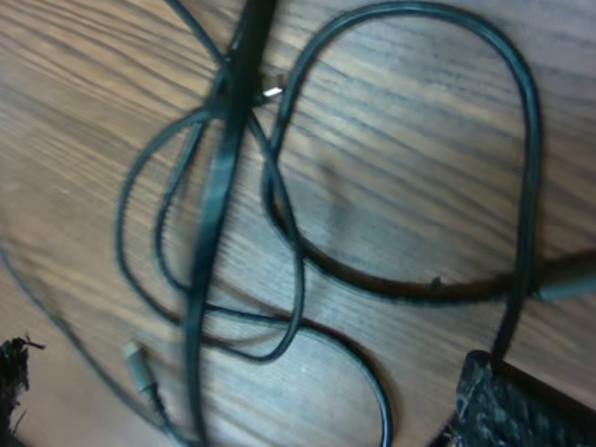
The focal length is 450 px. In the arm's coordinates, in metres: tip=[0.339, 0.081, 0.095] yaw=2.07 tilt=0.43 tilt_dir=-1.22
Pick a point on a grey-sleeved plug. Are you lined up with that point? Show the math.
Grey-sleeved plug: at (133, 352)
Spot straight below the gripper: (347, 211)
Offset right in the picture ≈ -0.117 m
Offset up in the picture ≈ -0.110 m
Picture right, in the arm's axes = (cos(yaw), sin(yaw)) = (cos(2.07), sin(2.07)) = (-0.479, 0.878)
Picture up, in the arm's axes = (-sin(yaw), cos(yaw)) = (-0.878, -0.479)
Move = offset right × picture right + offset up × picture up = -0.117 × (-0.479, 0.878) + (-0.110) × (-0.878, -0.479) = (0.153, -0.050) m
New position = tip + move = (0.339, 0.081) + (0.153, -0.050) = (0.492, 0.031) m
Distance to move = √(0.153² + (-0.050)²) = 0.161 m
Lined up (within 0.02 m)? 0.161 ≥ 0.02, so no
